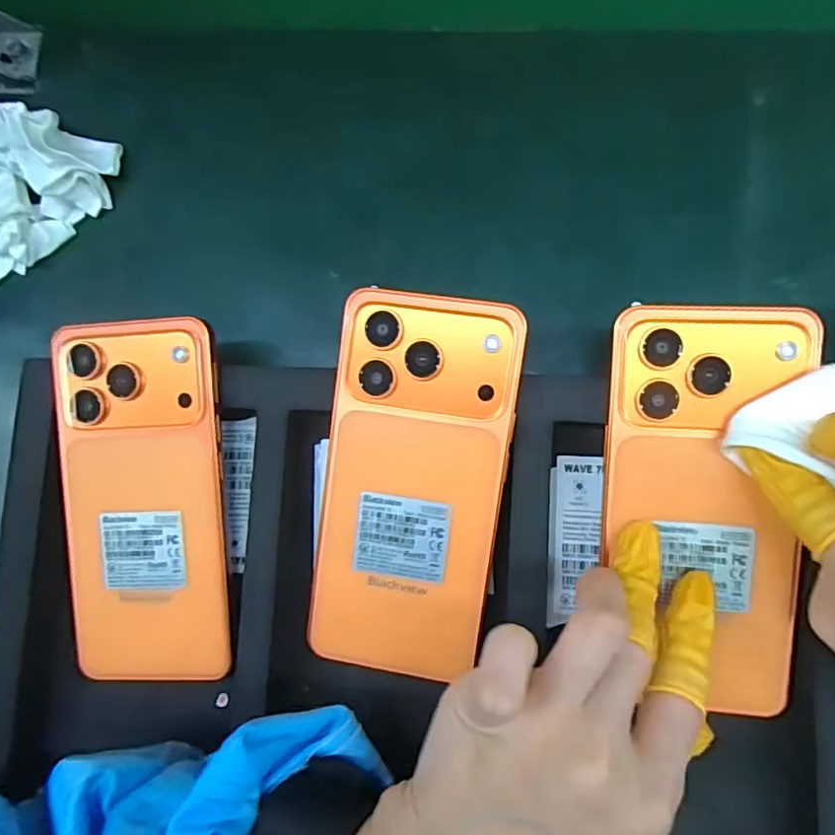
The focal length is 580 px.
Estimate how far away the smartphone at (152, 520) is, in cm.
26.3
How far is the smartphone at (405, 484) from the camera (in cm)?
24.6
